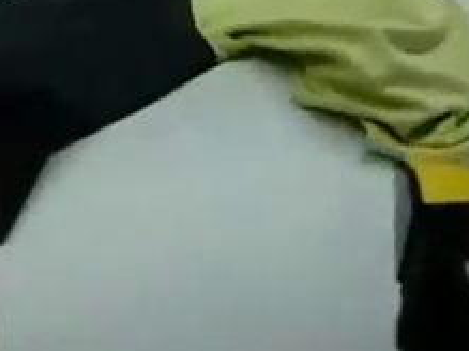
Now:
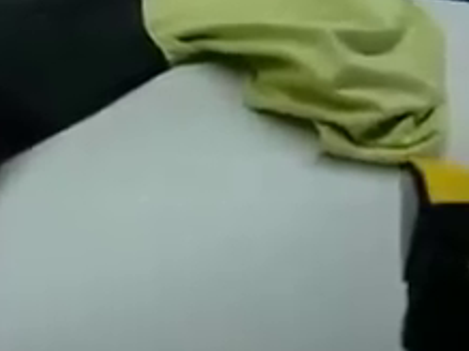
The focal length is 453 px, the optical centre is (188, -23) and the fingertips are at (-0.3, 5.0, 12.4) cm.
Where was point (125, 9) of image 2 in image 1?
[173, 6]
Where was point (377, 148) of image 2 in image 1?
[422, 147]
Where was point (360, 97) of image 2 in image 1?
[406, 95]
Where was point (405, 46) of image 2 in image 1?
[448, 46]
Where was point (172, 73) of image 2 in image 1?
[221, 69]
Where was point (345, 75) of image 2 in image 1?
[392, 74]
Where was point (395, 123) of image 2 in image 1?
[438, 122]
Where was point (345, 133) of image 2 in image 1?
[391, 131]
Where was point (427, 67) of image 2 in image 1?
[468, 67]
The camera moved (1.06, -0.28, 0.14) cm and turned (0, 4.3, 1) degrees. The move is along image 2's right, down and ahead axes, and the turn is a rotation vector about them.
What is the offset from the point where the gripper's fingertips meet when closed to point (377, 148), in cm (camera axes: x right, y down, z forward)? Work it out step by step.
In image 1: (422, 147)
Lens distortion: too large to triangulate
Estimated depth: about 25.3 cm
Right of the camera: about 12.0 cm
Down from the camera: about 10.8 cm
From the fingertips = (right, down, depth) - fingertips = (12.0, 10.8, 25.3) - (-0.3, 5.0, 12.4) = (12.3, 5.8, 12.9) cm
Would the fingertips close on that exact spot? no
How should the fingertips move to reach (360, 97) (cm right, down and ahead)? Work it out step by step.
In image 1: (406, 95)
Lens distortion: too large to triangulate
Estimated depth: about 25.8 cm
Right of the camera: about 10.7 cm
Down from the camera: about 7.4 cm
From the fingertips = (right, down, depth) - fingertips = (10.7, 7.4, 25.8) - (-0.3, 5.0, 12.4) = (11.0, 2.4, 13.4) cm
Would the fingertips close on that exact spot? no
